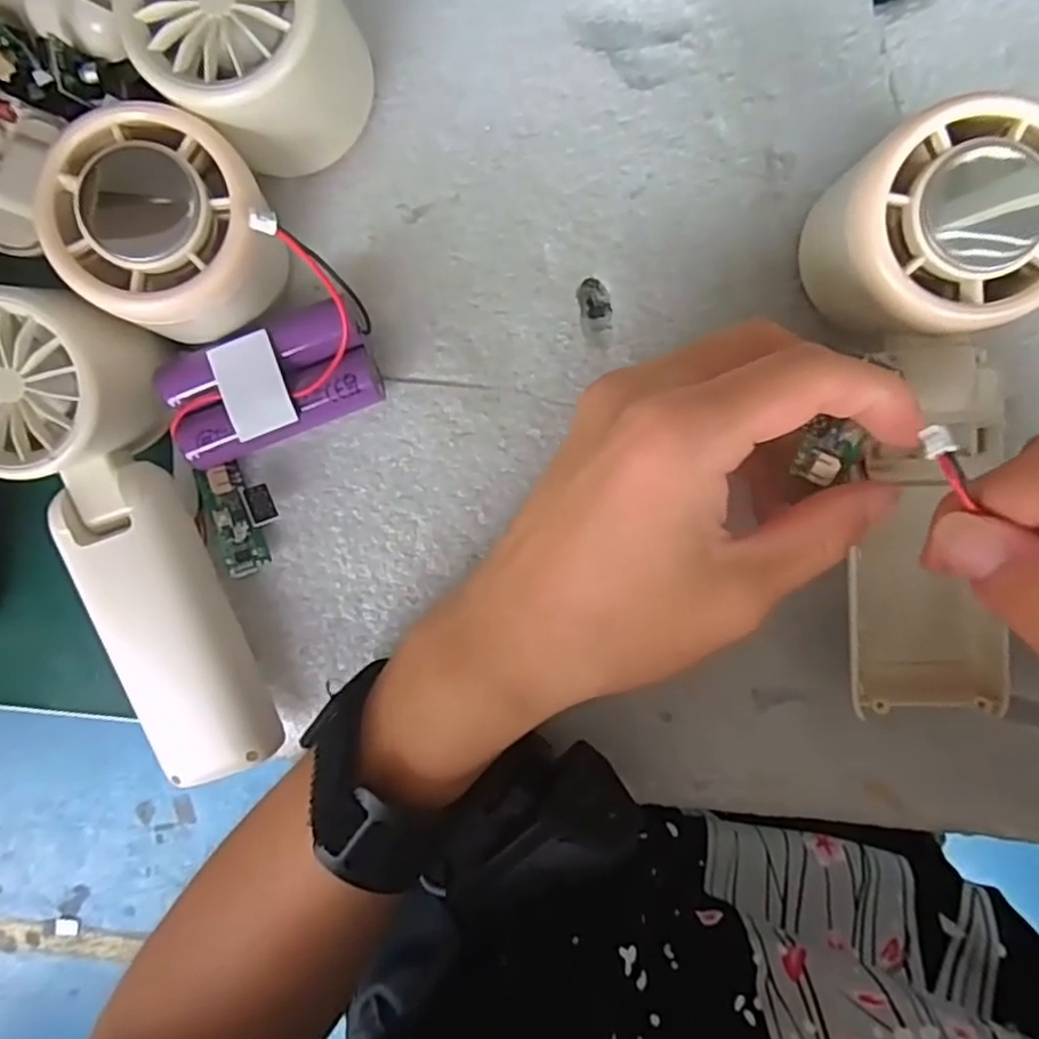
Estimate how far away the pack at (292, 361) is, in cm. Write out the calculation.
Edges: (173, 435), (373, 358)
True size ≈ 6.9 cm
Size in pixels = √((373 - 173)² + (435 - 358)²) = 214 px
Focal length ≈ 730 px
Distance = focal length · true size / size in pixels = 730 · 6.9 / 214 = 23.5 cm
